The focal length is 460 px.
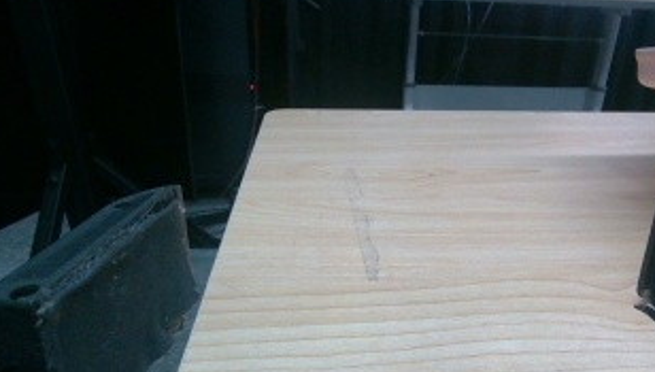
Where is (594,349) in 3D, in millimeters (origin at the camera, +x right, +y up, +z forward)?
(117, -72, 191)

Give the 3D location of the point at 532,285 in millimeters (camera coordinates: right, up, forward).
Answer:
(110, -53, 236)

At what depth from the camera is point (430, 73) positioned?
1274 mm

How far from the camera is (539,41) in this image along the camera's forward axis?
4.086ft

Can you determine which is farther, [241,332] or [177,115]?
[177,115]

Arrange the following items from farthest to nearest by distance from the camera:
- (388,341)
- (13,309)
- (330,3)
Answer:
(330,3) → (388,341) → (13,309)

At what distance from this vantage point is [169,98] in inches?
50.67

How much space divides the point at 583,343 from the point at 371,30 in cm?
113.6

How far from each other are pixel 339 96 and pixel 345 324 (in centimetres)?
112.0

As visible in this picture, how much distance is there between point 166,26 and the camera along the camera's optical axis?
1.212 meters

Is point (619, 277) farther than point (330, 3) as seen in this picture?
No

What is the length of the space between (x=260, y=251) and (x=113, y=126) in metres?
1.175

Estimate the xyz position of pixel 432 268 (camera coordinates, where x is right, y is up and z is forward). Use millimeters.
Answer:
(59, -46, 252)

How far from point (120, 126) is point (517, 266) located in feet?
4.130

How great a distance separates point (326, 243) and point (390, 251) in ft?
0.126

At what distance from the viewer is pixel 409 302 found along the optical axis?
22.6cm

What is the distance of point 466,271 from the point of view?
0.819 ft

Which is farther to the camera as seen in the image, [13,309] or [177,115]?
[177,115]

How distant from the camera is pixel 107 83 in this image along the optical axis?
124.7cm

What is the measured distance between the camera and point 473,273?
24.8 centimetres

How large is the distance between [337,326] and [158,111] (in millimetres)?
1210

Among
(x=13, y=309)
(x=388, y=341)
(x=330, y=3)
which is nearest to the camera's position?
(x=13, y=309)

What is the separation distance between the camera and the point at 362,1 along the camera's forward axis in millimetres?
1200
